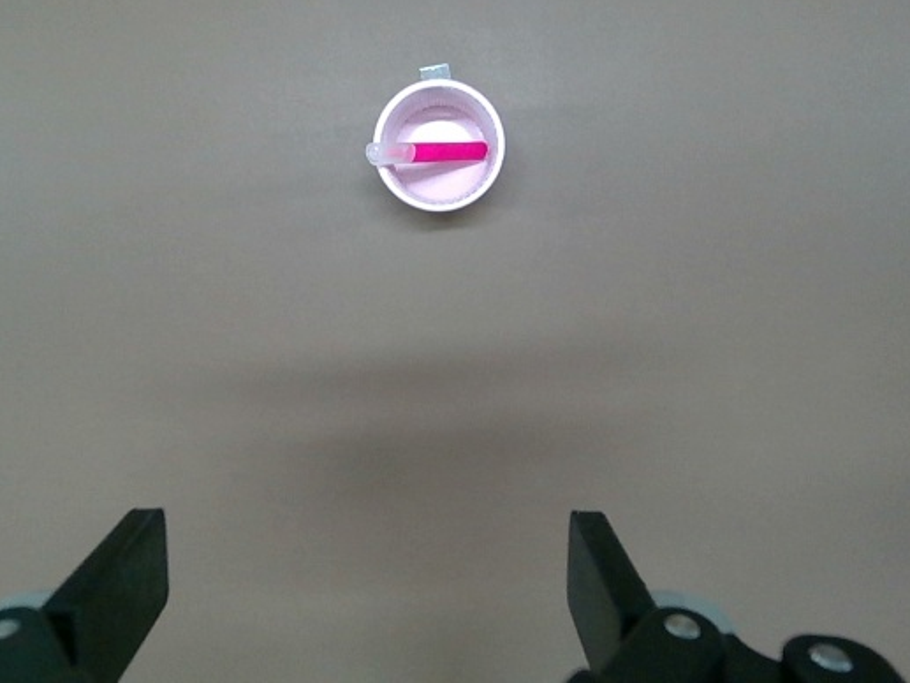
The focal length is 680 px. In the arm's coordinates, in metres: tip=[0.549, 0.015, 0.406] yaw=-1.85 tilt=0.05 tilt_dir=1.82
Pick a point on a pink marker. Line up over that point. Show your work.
Pink marker: pixel (382, 154)
Where the gripper would land: (424, 286)
Offset right in the picture: about -0.026 m
Offset up in the picture: about 0.106 m
Picture right, in the arm's axes = (cos(yaw), sin(yaw)) = (cos(-1.85), sin(-1.85)) = (-0.276, -0.961)
Picture up, in the arm's axes = (-sin(yaw), cos(yaw)) = (0.961, -0.276)
Move = offset right * picture right + offset up * picture up = -0.026 * (-0.276, -0.961) + 0.106 * (0.961, -0.276) = (0.109, -0.004) m
Target = tip + move = (0.549, 0.015) + (0.109, -0.004) = (0.658, 0.011) m
Length of the move = sqrt(0.109^2 + (-0.004)^2) = 0.109 m
Lined up to begin with (within 0.02 m)? 0.109 >= 0.02, so no
